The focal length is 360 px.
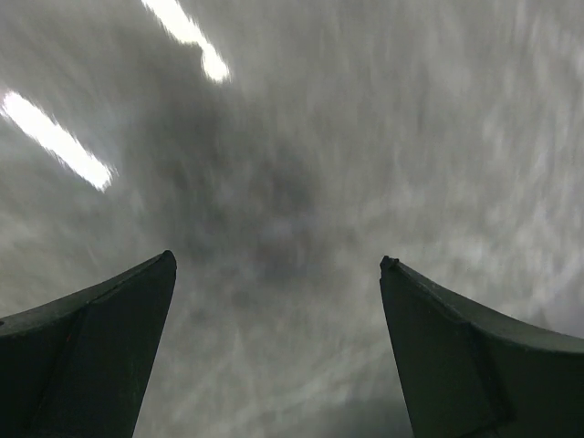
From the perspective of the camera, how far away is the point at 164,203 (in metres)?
0.194

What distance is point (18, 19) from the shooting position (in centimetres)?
14.7

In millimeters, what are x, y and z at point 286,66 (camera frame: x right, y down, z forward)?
(-2, -81, 185)

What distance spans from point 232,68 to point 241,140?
0.119ft

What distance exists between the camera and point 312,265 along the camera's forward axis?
0.238 metres

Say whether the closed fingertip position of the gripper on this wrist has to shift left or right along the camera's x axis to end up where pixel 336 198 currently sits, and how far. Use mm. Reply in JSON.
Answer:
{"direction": "right", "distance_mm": 34}

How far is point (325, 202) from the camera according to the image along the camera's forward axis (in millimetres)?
223

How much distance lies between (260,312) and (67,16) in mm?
190

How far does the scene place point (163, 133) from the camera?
0.591 ft

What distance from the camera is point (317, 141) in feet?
0.676

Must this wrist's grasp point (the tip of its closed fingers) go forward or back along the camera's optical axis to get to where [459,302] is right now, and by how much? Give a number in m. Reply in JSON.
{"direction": "back", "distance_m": 0.054}

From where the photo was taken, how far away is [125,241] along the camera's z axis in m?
0.196

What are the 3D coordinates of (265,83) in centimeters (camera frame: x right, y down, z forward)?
(-1.3, -7.2, 18.5)

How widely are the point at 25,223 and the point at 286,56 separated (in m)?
0.157

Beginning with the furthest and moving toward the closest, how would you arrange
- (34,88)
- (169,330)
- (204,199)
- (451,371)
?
1. (169,330)
2. (204,199)
3. (34,88)
4. (451,371)

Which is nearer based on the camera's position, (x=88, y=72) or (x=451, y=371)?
(x=451, y=371)

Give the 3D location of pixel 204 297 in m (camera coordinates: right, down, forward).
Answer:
(-0.054, 0.047, 0.224)

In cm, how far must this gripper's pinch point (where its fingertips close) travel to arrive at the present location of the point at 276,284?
9.0

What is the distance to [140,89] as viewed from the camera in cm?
17.0

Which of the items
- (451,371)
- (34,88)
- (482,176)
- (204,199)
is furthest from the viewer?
(482,176)

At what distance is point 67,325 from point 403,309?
0.313ft

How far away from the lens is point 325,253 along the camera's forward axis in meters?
0.238

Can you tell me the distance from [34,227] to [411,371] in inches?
7.35

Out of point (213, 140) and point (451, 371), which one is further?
point (213, 140)

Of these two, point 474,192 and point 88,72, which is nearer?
point 88,72

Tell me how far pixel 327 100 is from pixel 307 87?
0.014m

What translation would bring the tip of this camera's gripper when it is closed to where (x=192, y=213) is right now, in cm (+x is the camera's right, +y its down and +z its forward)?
(-4.9, -2.2, 5.2)
